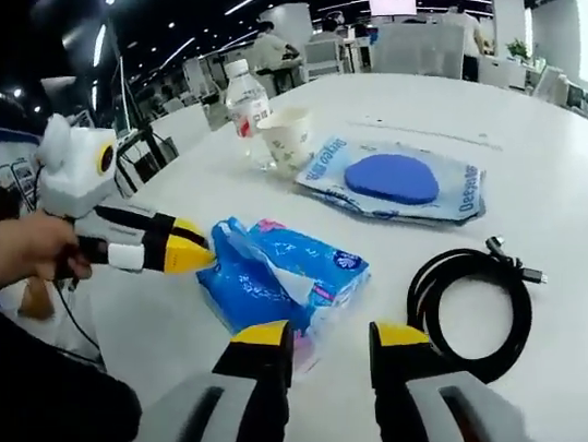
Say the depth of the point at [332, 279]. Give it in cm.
16.1 cm
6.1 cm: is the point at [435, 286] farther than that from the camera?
Yes
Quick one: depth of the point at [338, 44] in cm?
219.2 cm
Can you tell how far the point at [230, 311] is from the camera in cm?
16.8 cm
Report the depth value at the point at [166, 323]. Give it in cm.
20.5 cm
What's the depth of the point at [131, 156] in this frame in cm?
153.0 cm
